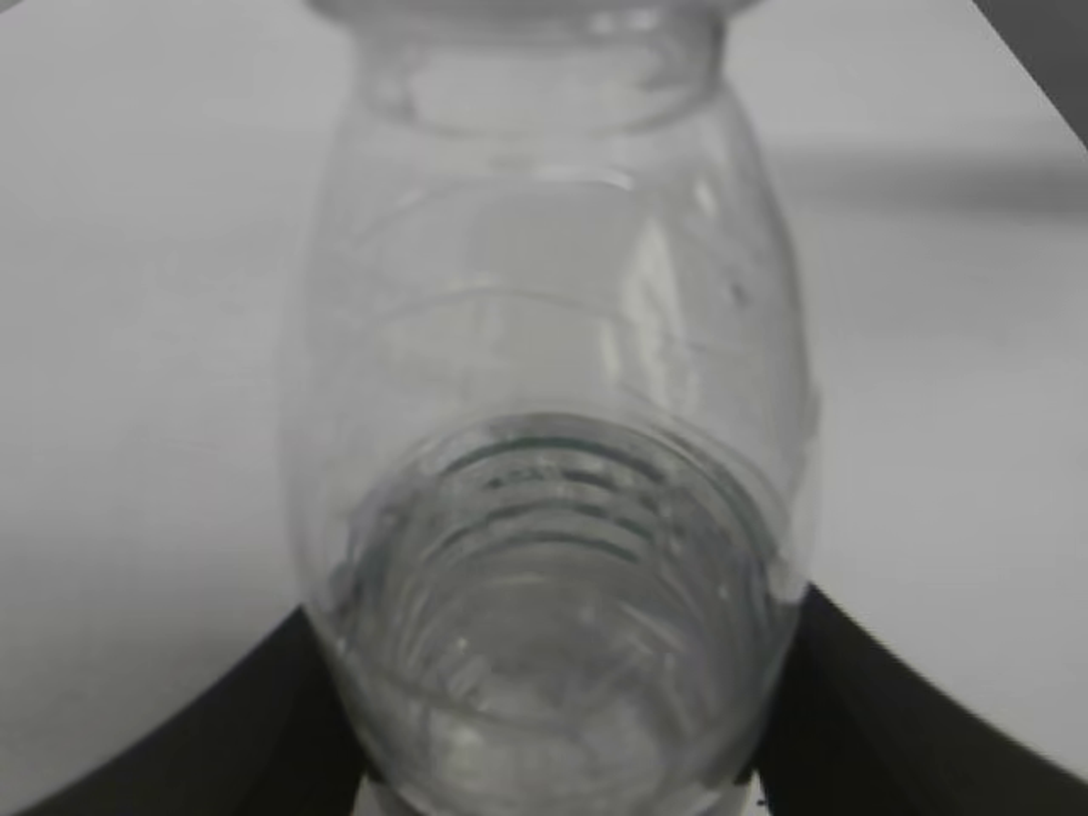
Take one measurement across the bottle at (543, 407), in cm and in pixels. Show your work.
True span ≈ 15.6 cm
Opposite edges: (283, 407), (815, 407)
Span in the image = 815 - 283 = 532 px
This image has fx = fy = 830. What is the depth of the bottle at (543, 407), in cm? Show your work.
Depth = focal length · true span / span in the image = 830 · 15.6 / 532 = 24.3 cm
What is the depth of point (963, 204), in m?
0.319
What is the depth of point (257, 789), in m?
0.073
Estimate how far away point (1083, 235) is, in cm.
30.2
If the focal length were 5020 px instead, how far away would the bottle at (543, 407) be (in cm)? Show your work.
Depth = focal length · true span / span in the image = 5020 · 15.6 / 532 = 147.2 cm
